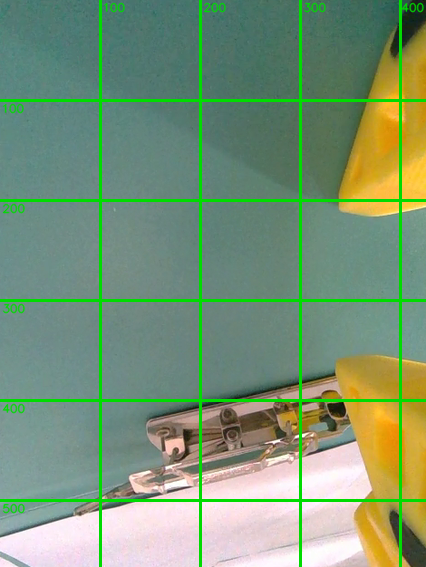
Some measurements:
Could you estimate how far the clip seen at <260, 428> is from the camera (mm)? 142 millimetres.
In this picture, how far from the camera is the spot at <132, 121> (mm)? 70 millimetres.
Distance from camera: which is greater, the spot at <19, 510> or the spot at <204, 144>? The spot at <19, 510>.
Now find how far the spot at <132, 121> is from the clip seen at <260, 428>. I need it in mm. 120 millimetres.
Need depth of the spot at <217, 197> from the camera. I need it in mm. 84 millimetres.
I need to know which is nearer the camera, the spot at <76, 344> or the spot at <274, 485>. The spot at <76, 344>.
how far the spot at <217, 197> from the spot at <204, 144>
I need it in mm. 13 millimetres.
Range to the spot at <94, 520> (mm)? 200 millimetres.
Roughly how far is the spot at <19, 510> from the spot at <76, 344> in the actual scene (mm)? 125 millimetres.
